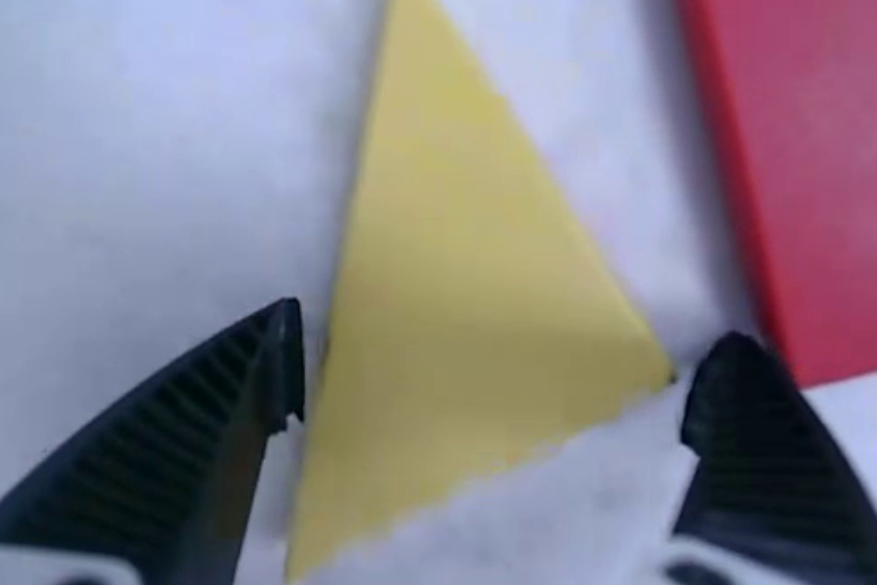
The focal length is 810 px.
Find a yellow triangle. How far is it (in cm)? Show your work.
Pixel: (486, 338)
Edges: (341, 267), (644, 322)
Span in the image = sqrt((644 - 341)^2 + (322 - 267)^2) = 308 px
Physical span: about 4.6 cm
Distance = focal length * physical span / span in the image = 810 * 4.6 / 308 = 12.1 cm
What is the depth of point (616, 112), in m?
0.114
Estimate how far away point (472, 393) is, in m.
0.128
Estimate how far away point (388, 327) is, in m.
0.127
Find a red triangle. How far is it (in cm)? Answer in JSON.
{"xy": [797, 42], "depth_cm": 10.1}
